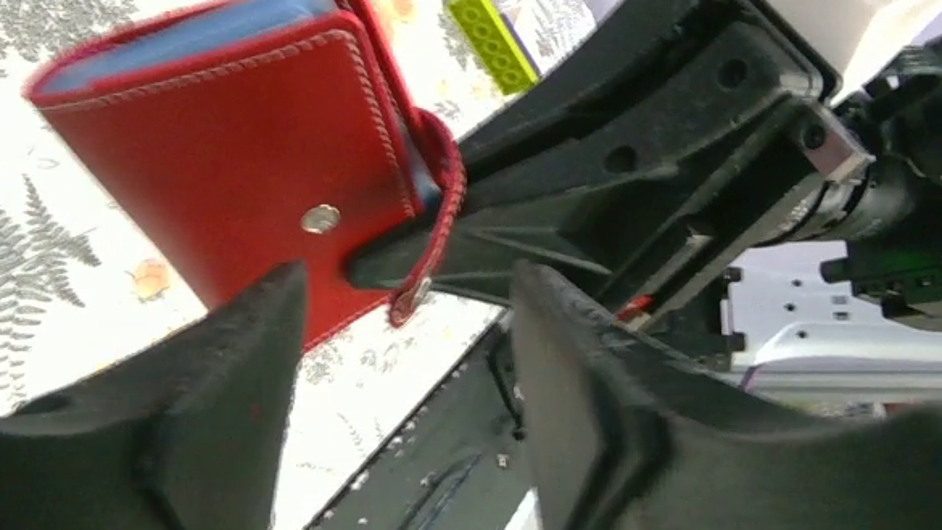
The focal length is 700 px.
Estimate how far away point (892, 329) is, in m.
0.433
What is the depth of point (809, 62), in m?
0.164
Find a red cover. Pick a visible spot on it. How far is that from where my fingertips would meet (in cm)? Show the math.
Where the fingertips would meet: pixel (411, 280), depth ≈ 14.9 cm
Red cover: pixel (231, 137), depth ≈ 15.2 cm
Ahead = object depth - fingertip depth = 15.2 - 14.9 = 0.3 cm
Right of the fingertips ≈ -4.0 cm
Down from the fingertips ≈ -3.1 cm
Distance = √(ahead² + right² + down²) = √(0.3² + (-4.0)² + (-3.1)²) = 5.1 cm
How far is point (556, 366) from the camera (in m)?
0.098
